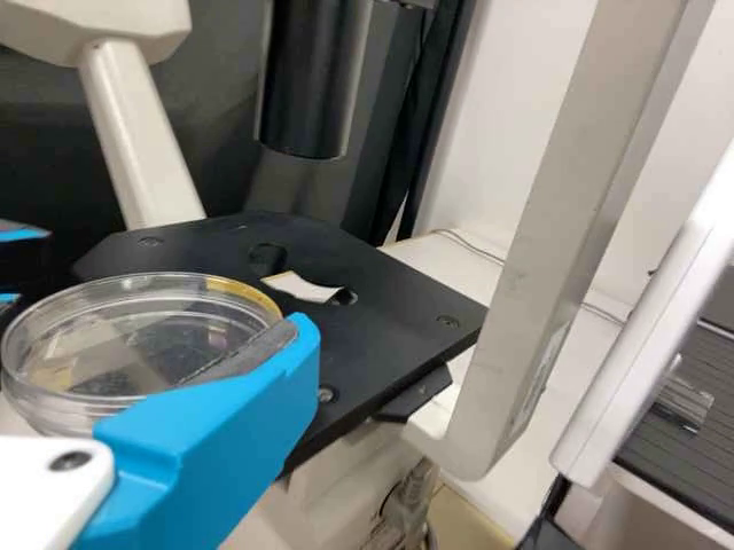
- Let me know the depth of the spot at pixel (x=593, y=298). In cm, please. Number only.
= 84.1
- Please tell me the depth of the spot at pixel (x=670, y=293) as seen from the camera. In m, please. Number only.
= 0.218
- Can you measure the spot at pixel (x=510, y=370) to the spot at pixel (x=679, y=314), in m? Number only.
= 0.074
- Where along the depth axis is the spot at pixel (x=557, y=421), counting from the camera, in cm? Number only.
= 54.1
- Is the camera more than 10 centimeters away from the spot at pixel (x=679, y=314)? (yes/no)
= Yes
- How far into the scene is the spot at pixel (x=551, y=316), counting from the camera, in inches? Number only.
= 7.8
